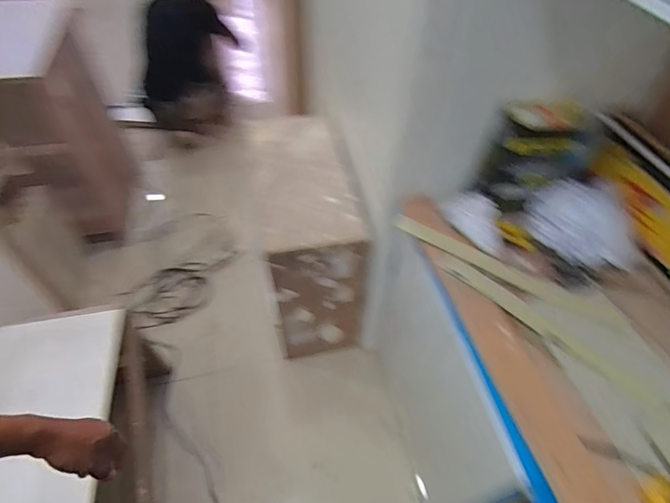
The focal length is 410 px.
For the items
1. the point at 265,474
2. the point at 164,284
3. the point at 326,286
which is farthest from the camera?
the point at 164,284

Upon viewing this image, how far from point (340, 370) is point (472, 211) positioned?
911mm

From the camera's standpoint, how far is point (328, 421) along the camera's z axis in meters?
1.51

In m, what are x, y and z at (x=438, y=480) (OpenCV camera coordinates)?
(0.330, 0.730, 1.294)

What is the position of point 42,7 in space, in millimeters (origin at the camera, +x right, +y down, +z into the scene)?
(-1200, -1003, 1723)

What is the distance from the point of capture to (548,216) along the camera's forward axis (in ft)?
2.96

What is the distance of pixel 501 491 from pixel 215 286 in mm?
1314

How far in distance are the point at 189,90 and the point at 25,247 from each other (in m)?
1.18

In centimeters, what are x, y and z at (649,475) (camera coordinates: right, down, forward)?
(48.5, 34.6, 60.9)

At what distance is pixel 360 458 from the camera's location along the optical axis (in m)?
1.40

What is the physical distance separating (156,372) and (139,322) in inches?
9.03

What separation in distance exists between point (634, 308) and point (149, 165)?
2363 mm

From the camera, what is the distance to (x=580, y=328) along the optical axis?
31.33 inches

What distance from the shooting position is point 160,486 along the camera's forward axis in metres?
1.34

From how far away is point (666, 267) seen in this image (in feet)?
2.66

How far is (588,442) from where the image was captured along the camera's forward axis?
671 millimetres

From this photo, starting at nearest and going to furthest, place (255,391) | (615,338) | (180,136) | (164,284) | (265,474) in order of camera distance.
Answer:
(615,338) → (265,474) → (255,391) → (164,284) → (180,136)

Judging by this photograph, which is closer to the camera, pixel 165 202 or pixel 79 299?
pixel 79 299

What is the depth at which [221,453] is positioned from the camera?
1.45m

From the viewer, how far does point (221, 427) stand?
1.50 m

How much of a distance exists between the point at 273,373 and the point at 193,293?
0.50m

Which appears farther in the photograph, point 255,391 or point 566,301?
point 255,391

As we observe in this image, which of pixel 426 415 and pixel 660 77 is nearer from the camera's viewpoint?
pixel 660 77
